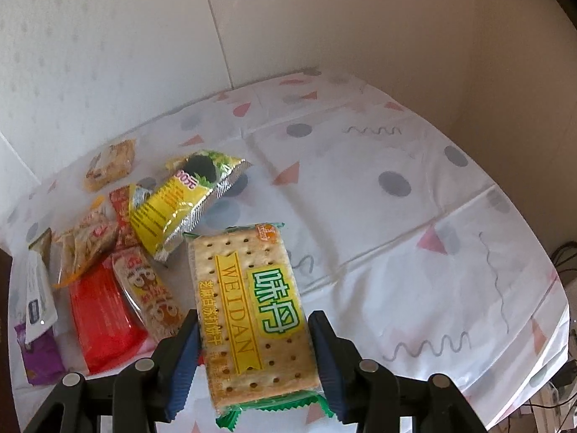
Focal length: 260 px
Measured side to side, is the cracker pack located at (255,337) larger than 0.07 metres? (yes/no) no
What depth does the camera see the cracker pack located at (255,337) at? In this image, the depth of the cracker pack located at (255,337) is roughly 10.2 centimetres.
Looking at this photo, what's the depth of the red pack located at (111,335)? From the viewpoint of this photo, the red pack located at (111,335) is 15.3 centimetres away.
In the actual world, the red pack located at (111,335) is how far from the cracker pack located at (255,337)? The red pack located at (111,335) and the cracker pack located at (255,337) are 11.7 centimetres apart.
